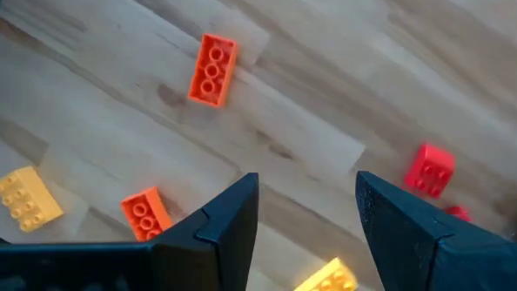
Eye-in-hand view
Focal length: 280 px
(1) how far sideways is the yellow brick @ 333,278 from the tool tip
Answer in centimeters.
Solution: Close to 4.4 centimetres right.
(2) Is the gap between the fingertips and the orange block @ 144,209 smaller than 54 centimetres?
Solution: yes
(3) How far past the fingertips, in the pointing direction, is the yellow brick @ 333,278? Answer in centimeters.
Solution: 14.0 centimetres along the approach axis.
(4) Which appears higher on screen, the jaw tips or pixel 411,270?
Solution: The jaw tips are higher in the photo.
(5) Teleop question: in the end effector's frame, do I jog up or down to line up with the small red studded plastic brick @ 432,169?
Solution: Move the gripper down.
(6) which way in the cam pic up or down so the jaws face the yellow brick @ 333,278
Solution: The gripper should go down.
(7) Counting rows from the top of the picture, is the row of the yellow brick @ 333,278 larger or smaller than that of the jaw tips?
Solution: The row number is larger for the yellow brick @ 333,278.
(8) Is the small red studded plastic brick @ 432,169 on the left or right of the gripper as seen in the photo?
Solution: Right, I think.
